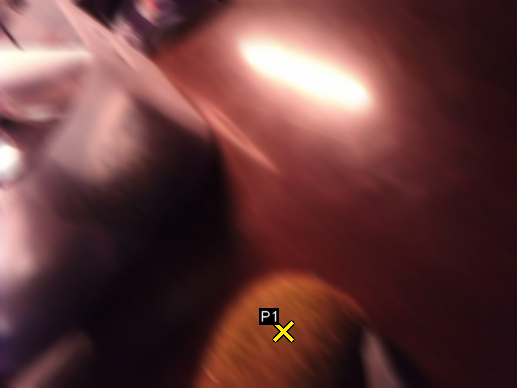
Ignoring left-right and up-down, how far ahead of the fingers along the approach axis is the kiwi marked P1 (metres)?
0.013 metres
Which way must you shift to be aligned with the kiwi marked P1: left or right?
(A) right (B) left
(A)
